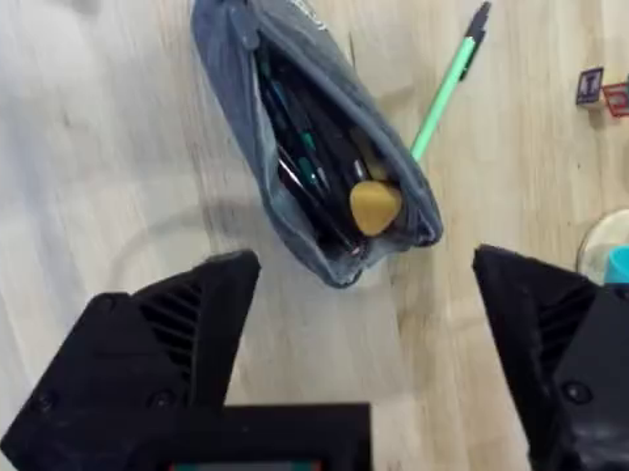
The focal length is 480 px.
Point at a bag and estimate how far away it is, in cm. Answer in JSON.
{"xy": [240, 39], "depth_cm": 27.1}
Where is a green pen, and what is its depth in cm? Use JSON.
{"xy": [476, 33], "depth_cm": 38.7}
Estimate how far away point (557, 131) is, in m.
0.426
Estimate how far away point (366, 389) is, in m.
0.417
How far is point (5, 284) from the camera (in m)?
0.340
